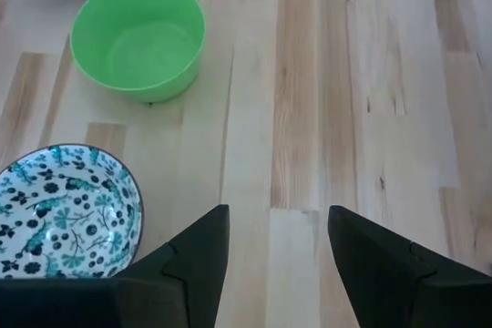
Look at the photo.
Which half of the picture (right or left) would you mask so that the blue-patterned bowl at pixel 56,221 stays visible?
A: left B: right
B
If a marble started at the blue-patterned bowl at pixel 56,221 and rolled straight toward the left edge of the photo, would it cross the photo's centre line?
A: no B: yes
A
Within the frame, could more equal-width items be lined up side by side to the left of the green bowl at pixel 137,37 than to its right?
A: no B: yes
A
